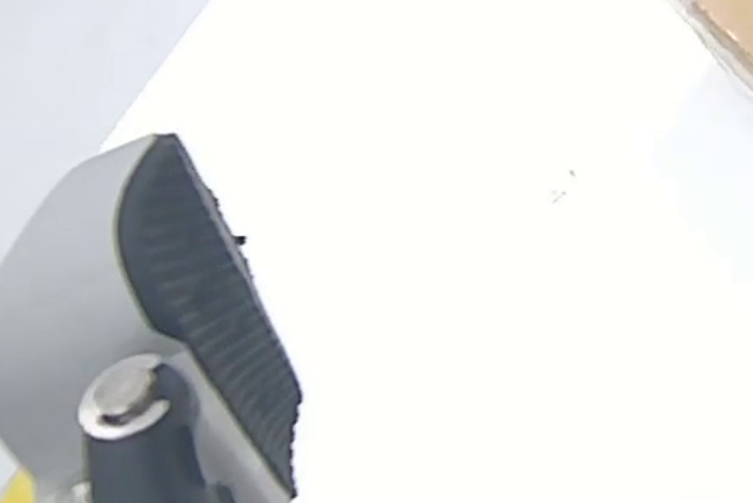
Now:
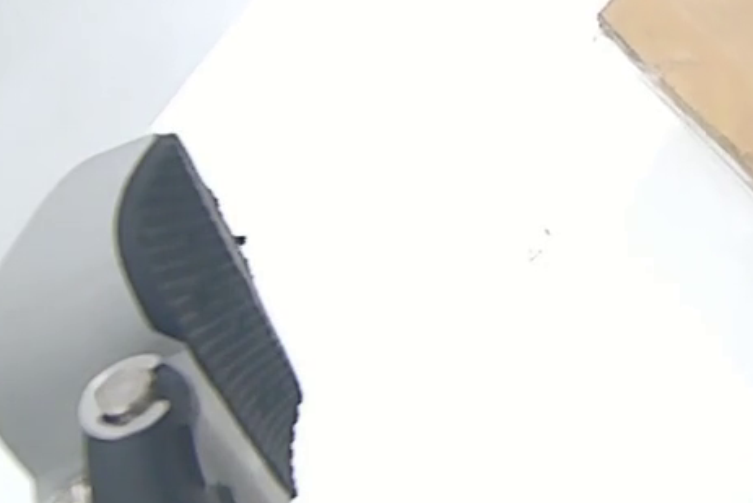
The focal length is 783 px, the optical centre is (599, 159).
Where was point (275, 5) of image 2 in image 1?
out of view
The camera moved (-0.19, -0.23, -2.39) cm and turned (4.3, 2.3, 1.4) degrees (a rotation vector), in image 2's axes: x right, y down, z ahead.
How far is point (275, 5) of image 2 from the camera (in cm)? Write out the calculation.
Match in image 1: out of view, so can't triangulate
Depth ≈ 53.2 cm
